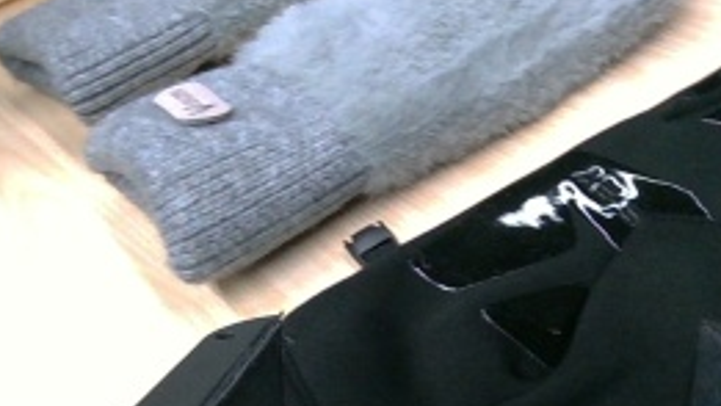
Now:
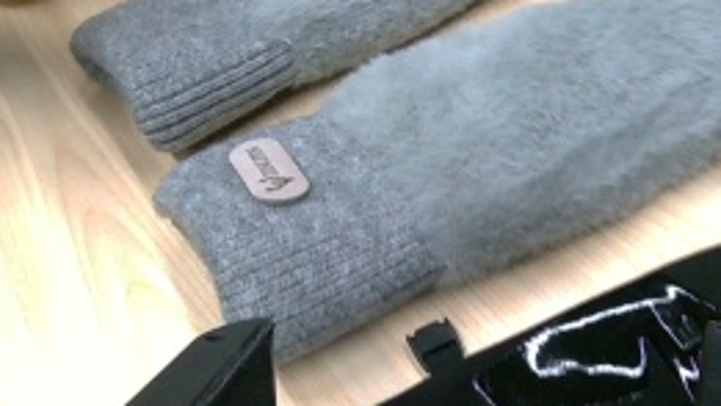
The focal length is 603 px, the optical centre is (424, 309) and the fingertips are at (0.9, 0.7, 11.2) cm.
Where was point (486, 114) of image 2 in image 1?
[391, 30]
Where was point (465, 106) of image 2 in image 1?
[372, 27]
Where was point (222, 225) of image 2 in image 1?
[148, 143]
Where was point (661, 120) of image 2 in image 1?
[555, 20]
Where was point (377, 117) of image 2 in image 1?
[292, 51]
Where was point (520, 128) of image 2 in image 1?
[424, 35]
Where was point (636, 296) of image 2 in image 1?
[556, 173]
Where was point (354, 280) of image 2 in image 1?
[283, 182]
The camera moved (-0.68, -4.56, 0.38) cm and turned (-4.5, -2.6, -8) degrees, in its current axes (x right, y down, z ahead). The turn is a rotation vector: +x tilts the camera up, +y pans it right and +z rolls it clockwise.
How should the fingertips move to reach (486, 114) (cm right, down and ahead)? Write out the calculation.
Match in image 1: (391, 30)
Lens distortion: small
Without the rotation = (391, 30) rotated by (4.5, 2.6, 8) degrees = (462, -30)
Parallax in y = -30 − 114 = -144 px
Pixels from centre = -30 − 309 = -339 px
Depth = (focal length × move down − pixels from centre × move ahead) / parallax = (603 × (-4.56) − (-339) × 0.38) / (-144) = (-2749.68 − (-128.82)) / (-144) = -2620.86 / (-144) = 18.2 cm
Right of the camera = (x − centre x) × depth / focal length = (486 − 424) × 18.2 / 603 = 1.9 cm
Down from the camera = (y − centre y) × depth / focal length = (114 − 309) × 18.2 / 603 = -5.9 cm
From the fingertips = (right, down, depth) − fingertips = (1.9, -5.9, 18.2) − (0.9, 0.7, 11.2) = (1.0, -6.6, 7.0) cm
Is that point where the fingertips would close? no
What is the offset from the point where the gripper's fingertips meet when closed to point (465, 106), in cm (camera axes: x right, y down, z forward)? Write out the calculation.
Match in image 1: (372, 27)
Lens distortion: small
Without the rotation = (372, 27) rotated by (4.5, 2.6, 8) degrees = (443, -35)
Parallax in y = -35 − 106 = -141 px
Pixels from centre = -35 − 309 = -344 px
Depth = (focal length × move down − pixels from centre × move ahead) / parallax = (603 × (-4.56) − (-344) × 0.38) / (-141) = (-2749.68 − (-130.72)) / (-141) = -2618.96 / (-141) = 18.6 cm
Right of the camera = (x − centre x) × depth / focal length = (465 − 424) × 18.6 / 603 = 1.3 cm
Down from the camera = (y − centre y) × depth / focal length = (106 − 309) × 18.6 / 603 = -6.3 cm
From the fingertips = (right, down, depth) − fingertips = (1.3, -6.3, 18.6) − (0.9, 0.7, 11.2) = (0.4, -7.0, 7.4) cm
Is that point where the fingertips would close? no
